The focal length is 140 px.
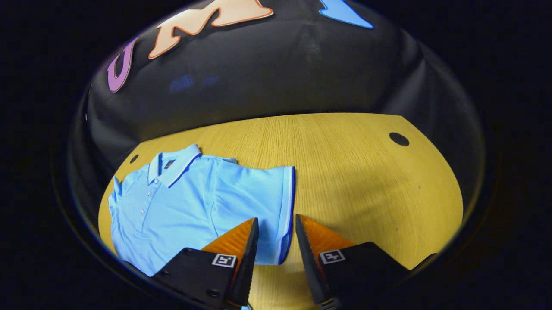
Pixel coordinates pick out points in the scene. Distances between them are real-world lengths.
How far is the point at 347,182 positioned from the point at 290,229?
0.374ft

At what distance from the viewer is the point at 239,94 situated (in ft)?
1.045

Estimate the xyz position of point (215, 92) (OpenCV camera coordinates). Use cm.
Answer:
(-16.2, -20.2, 30.3)

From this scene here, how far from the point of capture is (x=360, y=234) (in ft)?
0.395

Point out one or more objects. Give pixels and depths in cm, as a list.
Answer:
- table (366, 181): 18.0 cm

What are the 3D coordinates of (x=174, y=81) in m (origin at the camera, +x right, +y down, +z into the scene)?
(-0.285, -0.249, 0.245)

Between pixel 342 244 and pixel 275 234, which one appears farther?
pixel 275 234

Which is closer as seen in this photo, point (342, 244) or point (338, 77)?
point (342, 244)

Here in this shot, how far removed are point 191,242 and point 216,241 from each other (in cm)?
8.0

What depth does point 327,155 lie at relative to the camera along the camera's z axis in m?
0.234

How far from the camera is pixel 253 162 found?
0.783 feet

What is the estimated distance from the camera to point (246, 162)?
242 mm

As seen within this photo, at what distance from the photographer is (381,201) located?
0.148 metres

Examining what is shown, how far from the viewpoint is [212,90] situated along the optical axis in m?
0.298

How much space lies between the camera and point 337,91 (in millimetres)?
314

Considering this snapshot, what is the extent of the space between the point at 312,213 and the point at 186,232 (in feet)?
0.572

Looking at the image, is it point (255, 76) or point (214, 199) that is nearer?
point (214, 199)

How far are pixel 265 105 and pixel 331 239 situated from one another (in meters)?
0.362
